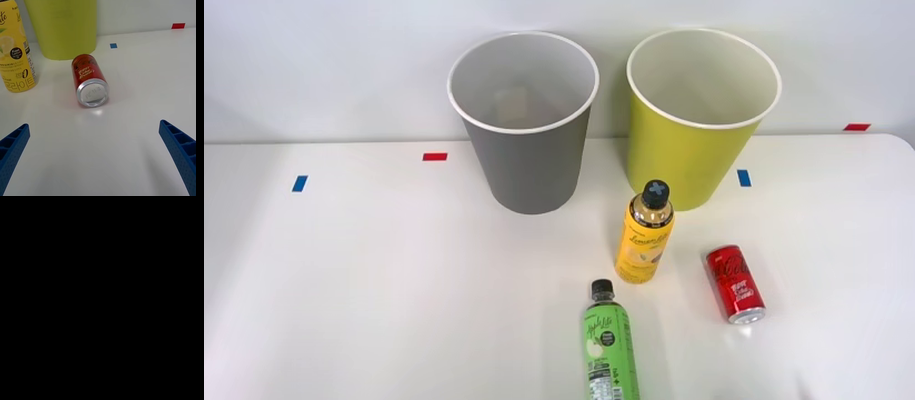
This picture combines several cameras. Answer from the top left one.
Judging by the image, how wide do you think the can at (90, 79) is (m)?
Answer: 0.049 m
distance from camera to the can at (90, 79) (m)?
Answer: 0.265 m
